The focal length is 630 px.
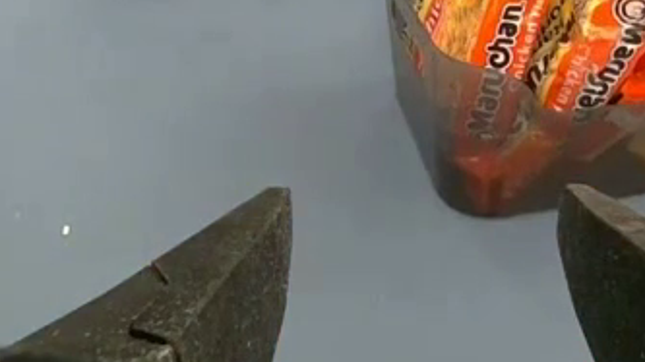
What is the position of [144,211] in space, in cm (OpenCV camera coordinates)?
(-8.9, 1.5, 33.2)

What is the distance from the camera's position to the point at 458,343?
0.25m

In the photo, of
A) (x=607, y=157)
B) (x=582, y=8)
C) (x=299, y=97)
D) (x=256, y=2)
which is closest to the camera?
(x=582, y=8)

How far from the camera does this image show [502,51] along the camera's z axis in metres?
0.26

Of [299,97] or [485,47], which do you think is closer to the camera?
[485,47]

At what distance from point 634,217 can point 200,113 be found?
329mm

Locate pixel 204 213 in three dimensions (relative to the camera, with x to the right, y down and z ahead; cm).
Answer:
(-5.8, 1.6, 32.9)

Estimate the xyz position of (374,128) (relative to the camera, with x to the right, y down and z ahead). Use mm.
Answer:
(31, -31, 362)

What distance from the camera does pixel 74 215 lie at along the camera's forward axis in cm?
33.5

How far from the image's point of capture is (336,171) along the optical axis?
33.6 centimetres

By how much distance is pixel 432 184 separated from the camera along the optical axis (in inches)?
12.55

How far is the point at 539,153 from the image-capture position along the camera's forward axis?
269mm

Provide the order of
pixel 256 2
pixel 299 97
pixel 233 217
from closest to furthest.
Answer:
pixel 233 217
pixel 299 97
pixel 256 2

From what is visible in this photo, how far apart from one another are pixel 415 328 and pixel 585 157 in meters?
0.11

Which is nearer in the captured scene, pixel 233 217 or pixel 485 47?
pixel 233 217

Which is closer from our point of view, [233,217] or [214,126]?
[233,217]

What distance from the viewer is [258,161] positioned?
35.4cm

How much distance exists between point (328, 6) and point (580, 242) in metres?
0.41

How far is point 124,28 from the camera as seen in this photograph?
1.566ft

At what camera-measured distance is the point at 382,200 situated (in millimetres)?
316

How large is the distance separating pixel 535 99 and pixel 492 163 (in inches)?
1.38

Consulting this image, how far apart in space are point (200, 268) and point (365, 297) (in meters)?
0.20
